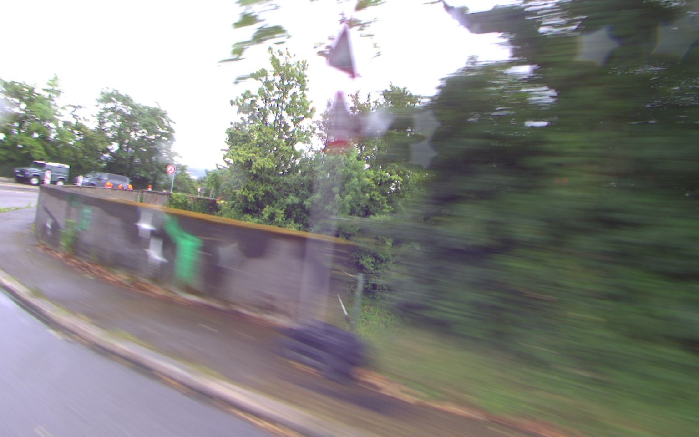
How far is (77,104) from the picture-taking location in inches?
1623

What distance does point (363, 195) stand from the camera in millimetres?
31059

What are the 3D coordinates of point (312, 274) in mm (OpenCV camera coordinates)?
(-429, 614, 5170)

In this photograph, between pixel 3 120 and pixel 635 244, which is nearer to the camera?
pixel 635 244

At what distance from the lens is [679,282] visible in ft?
14.3

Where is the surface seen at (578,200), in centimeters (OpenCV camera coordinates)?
(224, -18, 452)

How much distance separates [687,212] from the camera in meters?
4.18

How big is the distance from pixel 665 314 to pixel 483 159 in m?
2.15

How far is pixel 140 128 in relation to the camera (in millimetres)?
44261

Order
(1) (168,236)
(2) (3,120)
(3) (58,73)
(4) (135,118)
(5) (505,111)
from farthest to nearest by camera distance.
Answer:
(4) (135,118)
(3) (58,73)
(2) (3,120)
(1) (168,236)
(5) (505,111)

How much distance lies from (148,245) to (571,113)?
5.56 metres

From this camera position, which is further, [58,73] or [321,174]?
[58,73]

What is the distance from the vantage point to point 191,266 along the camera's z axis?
5874 mm

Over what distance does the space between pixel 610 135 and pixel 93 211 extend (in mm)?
7259

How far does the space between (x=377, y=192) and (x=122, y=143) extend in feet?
94.0

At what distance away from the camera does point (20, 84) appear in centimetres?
3800

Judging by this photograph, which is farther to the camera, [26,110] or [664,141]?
[26,110]

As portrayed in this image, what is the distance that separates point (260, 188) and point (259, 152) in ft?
7.46

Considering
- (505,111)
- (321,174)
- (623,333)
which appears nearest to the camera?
(623,333)

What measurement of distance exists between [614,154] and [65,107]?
4548 cm

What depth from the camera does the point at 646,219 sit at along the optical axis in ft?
14.0

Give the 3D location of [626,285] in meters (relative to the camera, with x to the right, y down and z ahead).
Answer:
(2.61, 0.61, 4.40)

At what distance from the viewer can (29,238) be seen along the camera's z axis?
9157 millimetres
